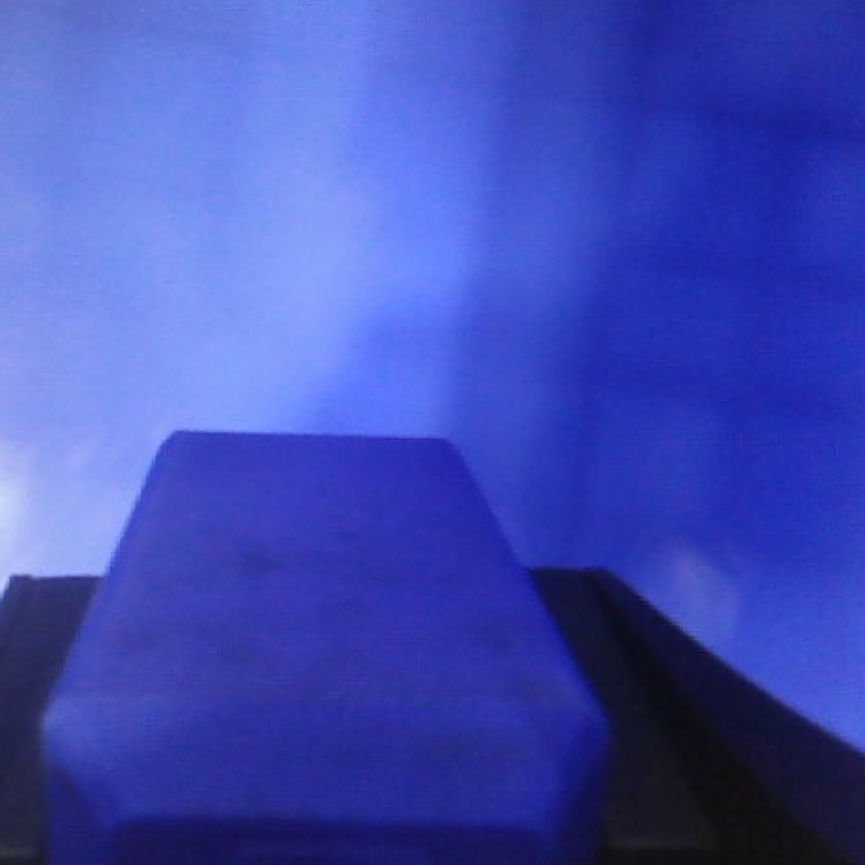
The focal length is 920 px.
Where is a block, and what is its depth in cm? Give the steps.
Pixel: (319, 669)
Endpoints: (72, 648), (564, 648)
Apparent span = 564 − 72 = 492 px
Real span ≈ 3.9 cm
Depth = focal length × real span / apparent span = 920 × 3.9 / 492 = 7.3 cm
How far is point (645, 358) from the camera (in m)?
0.218
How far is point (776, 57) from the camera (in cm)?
21.8
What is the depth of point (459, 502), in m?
0.100
